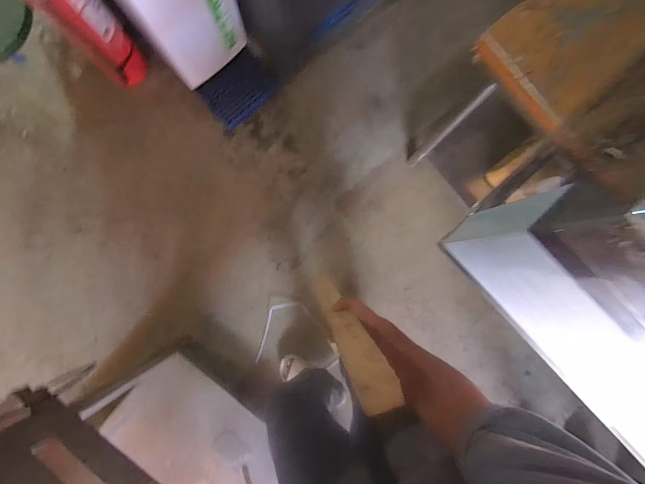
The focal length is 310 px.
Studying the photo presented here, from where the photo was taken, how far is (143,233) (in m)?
1.335

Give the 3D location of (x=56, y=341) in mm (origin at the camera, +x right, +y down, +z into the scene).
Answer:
(-1216, 456, 1394)

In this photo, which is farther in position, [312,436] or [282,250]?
[282,250]

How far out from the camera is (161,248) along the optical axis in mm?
1326

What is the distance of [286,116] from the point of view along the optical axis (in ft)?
4.588

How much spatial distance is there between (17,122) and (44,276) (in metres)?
0.715

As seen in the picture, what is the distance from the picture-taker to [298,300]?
135.4 centimetres

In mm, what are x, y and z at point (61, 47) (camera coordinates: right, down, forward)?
(-1165, -869, 1360)

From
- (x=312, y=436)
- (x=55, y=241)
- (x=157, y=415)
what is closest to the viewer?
(x=312, y=436)

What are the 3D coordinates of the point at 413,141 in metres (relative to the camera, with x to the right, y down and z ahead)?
(0.410, -0.449, 1.367)

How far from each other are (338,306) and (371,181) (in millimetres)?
883

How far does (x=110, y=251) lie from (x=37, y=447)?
0.974 metres

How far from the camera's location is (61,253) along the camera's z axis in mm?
1336

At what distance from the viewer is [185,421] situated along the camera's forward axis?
118.3 cm

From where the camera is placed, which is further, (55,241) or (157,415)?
(55,241)

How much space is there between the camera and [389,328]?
1.800 feet

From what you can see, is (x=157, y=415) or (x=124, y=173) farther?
(x=124, y=173)

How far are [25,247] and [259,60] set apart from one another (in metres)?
1.282

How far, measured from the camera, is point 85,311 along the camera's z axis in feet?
4.642

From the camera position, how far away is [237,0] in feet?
3.830

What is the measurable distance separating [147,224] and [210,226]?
0.904ft

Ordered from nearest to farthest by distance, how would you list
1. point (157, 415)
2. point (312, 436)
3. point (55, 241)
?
point (312, 436)
point (157, 415)
point (55, 241)

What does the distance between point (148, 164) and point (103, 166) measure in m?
0.222
